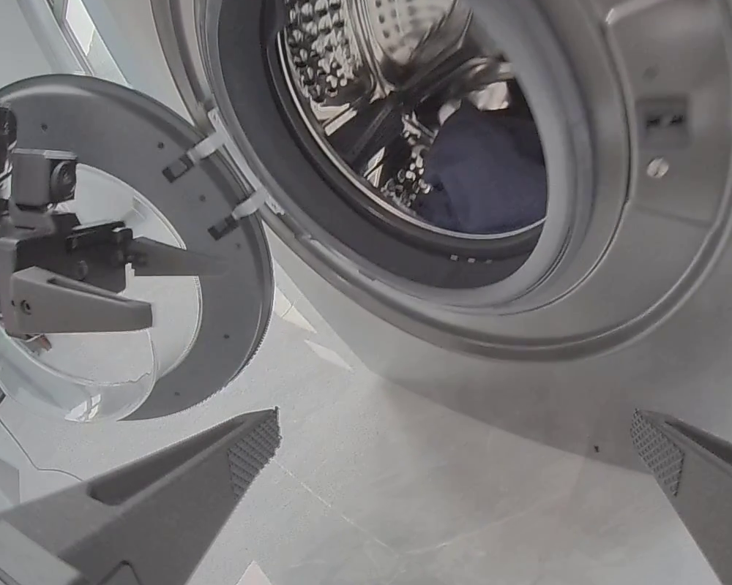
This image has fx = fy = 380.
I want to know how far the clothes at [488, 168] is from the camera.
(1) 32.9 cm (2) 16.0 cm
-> 1
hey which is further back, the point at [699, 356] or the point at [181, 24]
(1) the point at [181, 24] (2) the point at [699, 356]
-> 1
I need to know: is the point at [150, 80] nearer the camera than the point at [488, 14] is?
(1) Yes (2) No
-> 2
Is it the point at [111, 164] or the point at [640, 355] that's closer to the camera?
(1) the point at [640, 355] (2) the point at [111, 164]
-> 1
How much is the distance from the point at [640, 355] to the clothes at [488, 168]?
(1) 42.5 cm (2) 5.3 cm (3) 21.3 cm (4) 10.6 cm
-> 3
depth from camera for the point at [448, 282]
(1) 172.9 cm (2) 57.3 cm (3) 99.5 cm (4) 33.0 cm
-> 4
